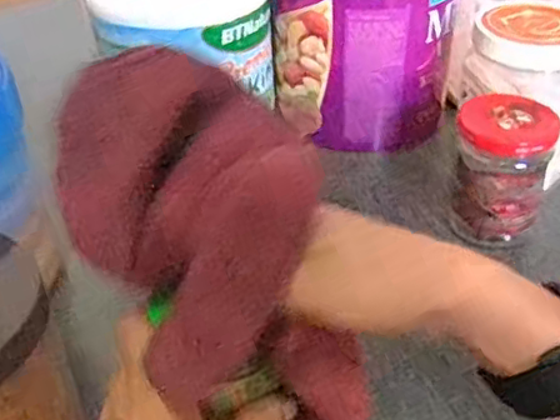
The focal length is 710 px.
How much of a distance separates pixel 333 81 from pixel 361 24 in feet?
0.171

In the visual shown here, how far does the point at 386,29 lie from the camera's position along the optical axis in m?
0.524

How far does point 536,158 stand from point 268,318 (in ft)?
0.797

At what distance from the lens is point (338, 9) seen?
0.516m

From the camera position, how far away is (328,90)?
557 mm

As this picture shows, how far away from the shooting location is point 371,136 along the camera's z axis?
0.579 meters

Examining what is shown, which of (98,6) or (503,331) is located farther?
(98,6)

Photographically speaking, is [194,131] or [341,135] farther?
[341,135]

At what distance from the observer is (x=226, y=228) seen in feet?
0.933

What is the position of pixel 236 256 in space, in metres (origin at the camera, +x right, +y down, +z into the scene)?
(-0.017, 0.019, 0.286)

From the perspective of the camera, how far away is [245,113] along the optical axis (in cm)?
32.6

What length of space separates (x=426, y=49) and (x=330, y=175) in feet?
0.425

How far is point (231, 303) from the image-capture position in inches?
11.22

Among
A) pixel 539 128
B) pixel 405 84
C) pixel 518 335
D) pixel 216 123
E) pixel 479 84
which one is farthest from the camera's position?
pixel 405 84

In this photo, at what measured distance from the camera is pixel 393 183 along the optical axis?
1.959ft

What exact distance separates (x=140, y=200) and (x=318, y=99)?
282mm

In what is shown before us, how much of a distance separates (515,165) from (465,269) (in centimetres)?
17.3

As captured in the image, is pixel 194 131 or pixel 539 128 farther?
pixel 539 128

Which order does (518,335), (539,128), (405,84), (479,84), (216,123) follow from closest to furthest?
1. (518,335)
2. (216,123)
3. (539,128)
4. (479,84)
5. (405,84)

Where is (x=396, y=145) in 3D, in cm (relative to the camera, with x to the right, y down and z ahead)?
(9.8, -5.4, 59.0)

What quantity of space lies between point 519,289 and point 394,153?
30.2cm

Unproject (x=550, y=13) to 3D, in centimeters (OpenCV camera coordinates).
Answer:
(19.3, -14.0, 49.7)

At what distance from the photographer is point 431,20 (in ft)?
1.739
